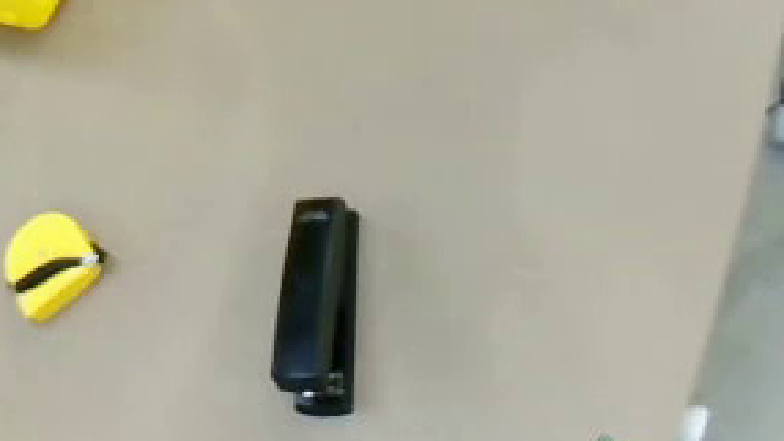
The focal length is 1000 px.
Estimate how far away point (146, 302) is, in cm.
60.6
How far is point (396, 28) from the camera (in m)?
0.625
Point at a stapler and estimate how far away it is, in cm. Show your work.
Location: (316, 299)
Edges: (311, 415), (318, 198)
Span in the image = sqrt((318 - 311)**2 + (415 - 198)**2) = 217 px
Actual span ~ 12.0 cm
Distance from the camera = focal length * actual span / span in the image = 1000 * 12.0 / 217 = 55.3 cm
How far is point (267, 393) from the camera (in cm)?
55.9
